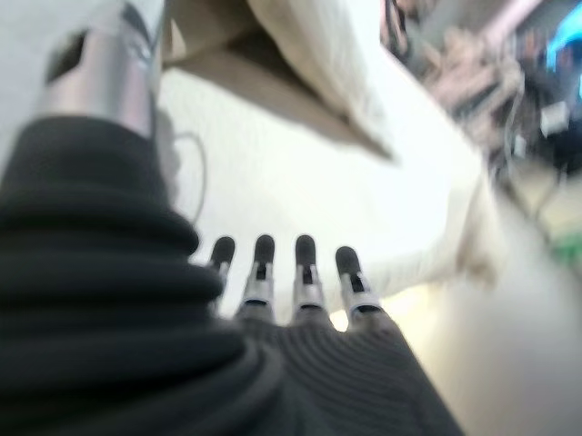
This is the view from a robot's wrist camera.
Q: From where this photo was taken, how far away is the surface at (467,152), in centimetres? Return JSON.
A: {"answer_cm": 69.6}
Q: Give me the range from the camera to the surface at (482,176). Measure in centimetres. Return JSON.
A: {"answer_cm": 69.5}
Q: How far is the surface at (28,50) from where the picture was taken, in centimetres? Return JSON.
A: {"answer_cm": 20.3}
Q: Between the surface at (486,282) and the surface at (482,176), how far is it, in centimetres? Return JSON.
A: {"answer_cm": 25.1}
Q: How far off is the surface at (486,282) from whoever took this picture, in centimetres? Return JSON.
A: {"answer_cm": 67.8}
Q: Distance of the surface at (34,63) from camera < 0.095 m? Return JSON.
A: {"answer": false}
